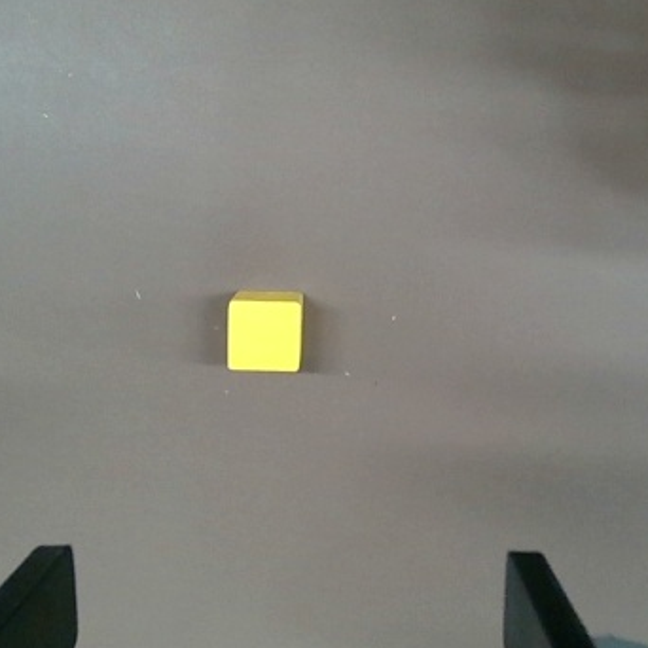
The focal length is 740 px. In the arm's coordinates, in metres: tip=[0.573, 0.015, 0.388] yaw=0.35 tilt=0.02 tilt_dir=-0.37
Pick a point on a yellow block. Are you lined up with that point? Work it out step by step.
Yellow block: pixel (262, 319)
Going straight down, the gripper lands at: (318, 314)
Offset right in the picture ≈ -0.038 m
Offset up in the picture ≈ 0.004 m
Picture right, in the arm's axes = (cos(yaw), sin(yaw)) = (cos(0.35), sin(0.35)) = (0.939, 0.343)
Picture up, in the arm's axes = (-sin(yaw), cos(yaw)) = (-0.343, 0.939)
Move = offset right × picture right + offset up × picture up = -0.038 × (0.939, 0.343) + 0.004 × (-0.343, 0.939) = (-0.037, -0.009) m
Goal = tip + move = (0.573, 0.015) + (-0.037, -0.009) = (0.536, 0.006) m
Length of the move = √((-0.037)² + (-0.009)²) = 0.038 m
Lined up (within 0.02 m)? 0.038 ≥ 0.02, so no
